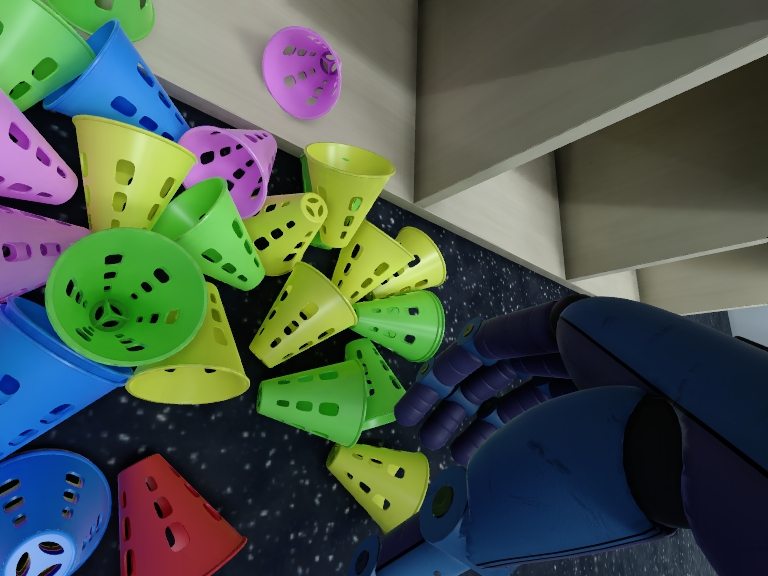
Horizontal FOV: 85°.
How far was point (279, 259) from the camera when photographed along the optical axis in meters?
0.364

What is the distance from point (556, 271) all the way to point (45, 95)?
2.356 ft

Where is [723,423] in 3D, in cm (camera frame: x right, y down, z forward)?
(5.2, 2.1, 6.4)

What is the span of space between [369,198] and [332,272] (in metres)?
0.113

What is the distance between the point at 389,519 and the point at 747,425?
1.162ft

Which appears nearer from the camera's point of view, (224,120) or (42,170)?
(42,170)

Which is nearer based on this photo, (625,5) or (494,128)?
(625,5)

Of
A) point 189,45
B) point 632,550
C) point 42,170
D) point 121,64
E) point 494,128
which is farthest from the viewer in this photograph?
point 632,550

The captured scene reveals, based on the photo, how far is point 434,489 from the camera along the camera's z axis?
0.384 feet

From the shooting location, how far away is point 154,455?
0.276 meters

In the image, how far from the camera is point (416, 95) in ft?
1.834

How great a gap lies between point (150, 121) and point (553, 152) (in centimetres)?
74.9

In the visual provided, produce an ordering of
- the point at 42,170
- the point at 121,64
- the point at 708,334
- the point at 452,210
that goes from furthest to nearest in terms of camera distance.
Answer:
1. the point at 452,210
2. the point at 121,64
3. the point at 42,170
4. the point at 708,334

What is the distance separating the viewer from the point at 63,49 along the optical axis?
0.844ft

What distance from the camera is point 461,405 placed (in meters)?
0.201

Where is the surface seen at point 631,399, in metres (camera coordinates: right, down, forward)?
(0.046, 0.021, 0.078)

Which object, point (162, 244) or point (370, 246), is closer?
point (162, 244)

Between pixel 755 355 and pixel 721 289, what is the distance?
107.8cm

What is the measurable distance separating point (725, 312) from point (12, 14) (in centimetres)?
239.7

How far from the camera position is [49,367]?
0.214 meters

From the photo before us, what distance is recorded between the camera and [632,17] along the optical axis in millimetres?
351

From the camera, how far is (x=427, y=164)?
1.671 ft

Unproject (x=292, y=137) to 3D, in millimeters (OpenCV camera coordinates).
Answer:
(-90, -148, 408)
